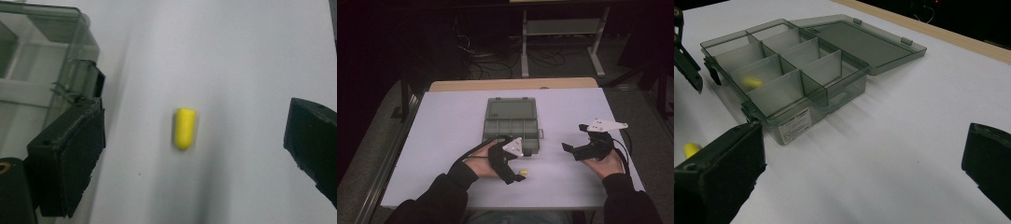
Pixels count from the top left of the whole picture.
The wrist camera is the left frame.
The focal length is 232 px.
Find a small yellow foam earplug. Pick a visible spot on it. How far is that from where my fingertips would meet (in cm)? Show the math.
Where the fingertips would meet: at (195, 109), depth ≈ 11.2 cm
Small yellow foam earplug: at (183, 128), depth ≈ 13.7 cm
Forward = object depth − fingertip depth = 13.7 − 11.2 = 2.5 cm
Right of the fingertips ≈ -0.5 cm
Down from the fingertips ≈ 1.3 cm
Straight-line distance = √(forward² + right² + down²) = √(2.5² + (-0.5)² + 1.3²) = 2.9 cm
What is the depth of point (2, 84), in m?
0.118
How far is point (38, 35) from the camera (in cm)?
16.0
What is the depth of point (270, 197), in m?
0.134
